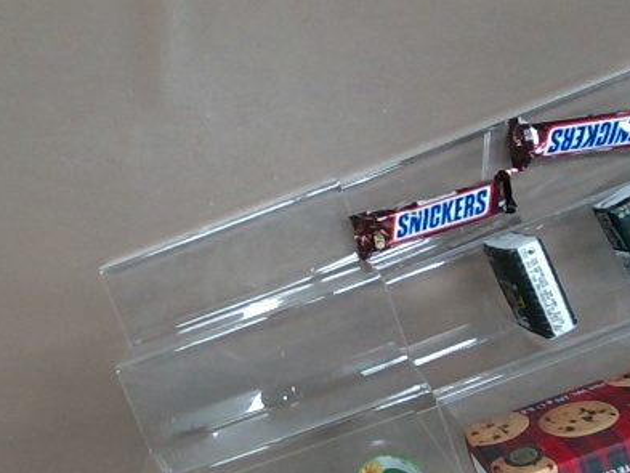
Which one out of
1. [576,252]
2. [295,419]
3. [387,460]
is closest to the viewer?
[387,460]

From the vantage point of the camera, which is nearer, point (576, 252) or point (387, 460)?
point (387, 460)

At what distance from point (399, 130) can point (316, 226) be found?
0.114 metres

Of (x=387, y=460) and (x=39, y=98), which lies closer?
(x=387, y=460)

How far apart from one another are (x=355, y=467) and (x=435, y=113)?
31.7 centimetres

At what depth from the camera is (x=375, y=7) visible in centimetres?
58.1

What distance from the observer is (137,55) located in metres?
0.565

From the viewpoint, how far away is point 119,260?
22.45 inches

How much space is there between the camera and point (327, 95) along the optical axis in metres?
0.581

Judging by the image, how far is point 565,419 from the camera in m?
0.449

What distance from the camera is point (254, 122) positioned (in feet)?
1.892

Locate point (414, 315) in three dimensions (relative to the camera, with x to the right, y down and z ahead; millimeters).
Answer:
(92, 74, 601)

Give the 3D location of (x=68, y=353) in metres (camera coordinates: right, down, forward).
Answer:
(-0.231, 0.109, 0.574)

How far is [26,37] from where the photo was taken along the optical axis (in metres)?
0.555

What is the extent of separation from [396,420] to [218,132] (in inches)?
11.51

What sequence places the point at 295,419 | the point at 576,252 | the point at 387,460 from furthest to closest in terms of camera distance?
the point at 576,252
the point at 295,419
the point at 387,460

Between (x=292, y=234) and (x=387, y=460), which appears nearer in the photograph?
(x=387, y=460)

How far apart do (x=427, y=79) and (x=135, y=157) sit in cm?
27.0

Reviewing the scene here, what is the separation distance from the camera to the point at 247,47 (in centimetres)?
57.3

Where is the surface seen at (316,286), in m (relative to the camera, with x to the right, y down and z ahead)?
(0.001, 0.045, 0.577)

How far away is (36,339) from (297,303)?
247mm

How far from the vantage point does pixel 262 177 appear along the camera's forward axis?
57.8cm

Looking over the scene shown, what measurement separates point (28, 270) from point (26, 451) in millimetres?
174
